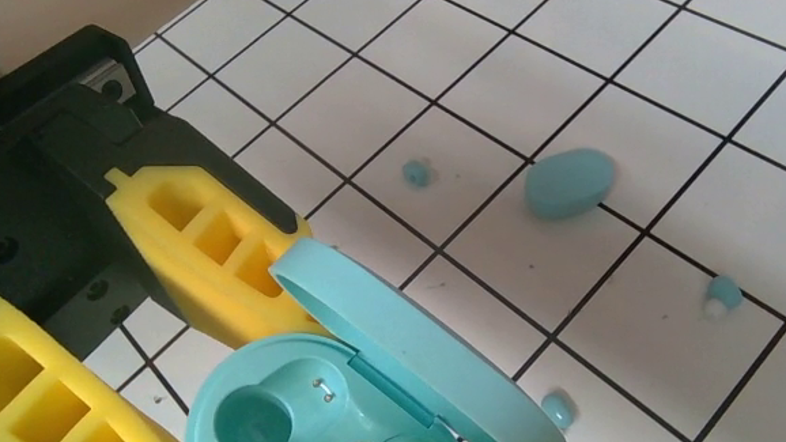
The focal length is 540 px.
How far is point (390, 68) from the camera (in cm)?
47.3
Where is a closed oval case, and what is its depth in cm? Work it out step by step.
Position in the image: (570, 181)
Opposite edges: (525, 195), (617, 172)
Size in the image = √((617 − 525)² + (195 − 172)²) = 95 px
True size ≈ 6.3 cm
Distance from the camera = focal length × true size ÷ size in the image = 540 × 6.3 ÷ 95 = 35.8 cm
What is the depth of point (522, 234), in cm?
38.0
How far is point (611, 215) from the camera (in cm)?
37.4
